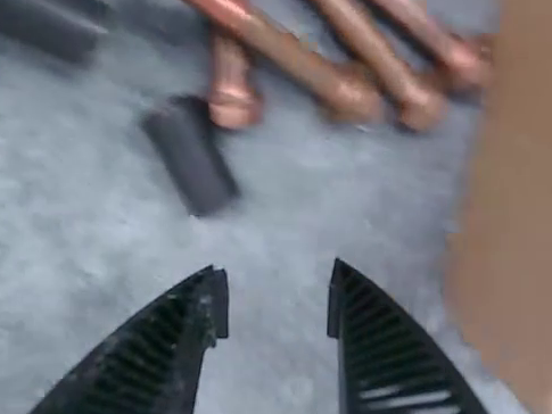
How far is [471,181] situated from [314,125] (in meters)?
0.068

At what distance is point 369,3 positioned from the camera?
0.545 feet

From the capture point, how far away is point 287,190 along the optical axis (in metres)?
0.180

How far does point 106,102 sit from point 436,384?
117mm

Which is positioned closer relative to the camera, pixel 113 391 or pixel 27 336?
pixel 113 391

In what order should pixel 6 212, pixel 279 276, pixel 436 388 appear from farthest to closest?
pixel 279 276 > pixel 6 212 > pixel 436 388

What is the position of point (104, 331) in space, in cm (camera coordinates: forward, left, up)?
(17.9, 6.0, -4.4)

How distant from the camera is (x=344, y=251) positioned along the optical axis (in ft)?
0.650

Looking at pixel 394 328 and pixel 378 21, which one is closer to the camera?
pixel 394 328

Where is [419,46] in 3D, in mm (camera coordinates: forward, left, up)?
(176, -48, 54)

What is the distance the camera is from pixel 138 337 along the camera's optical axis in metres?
0.105

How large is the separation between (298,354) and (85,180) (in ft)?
0.360

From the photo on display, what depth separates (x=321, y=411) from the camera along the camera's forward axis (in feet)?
0.745

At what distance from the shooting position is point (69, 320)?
0.174 metres

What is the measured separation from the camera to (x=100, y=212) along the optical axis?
0.533ft

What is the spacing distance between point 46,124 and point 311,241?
9.8 cm

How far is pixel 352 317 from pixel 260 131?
3.11 inches

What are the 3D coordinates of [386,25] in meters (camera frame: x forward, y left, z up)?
(0.171, -0.036, 0.059)

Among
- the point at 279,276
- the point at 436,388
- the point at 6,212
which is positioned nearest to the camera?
the point at 436,388

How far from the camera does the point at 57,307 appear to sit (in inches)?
6.72

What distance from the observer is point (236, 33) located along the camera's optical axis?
0.491 ft

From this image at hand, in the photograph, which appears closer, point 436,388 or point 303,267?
point 436,388

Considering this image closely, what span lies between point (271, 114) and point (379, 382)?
100 mm
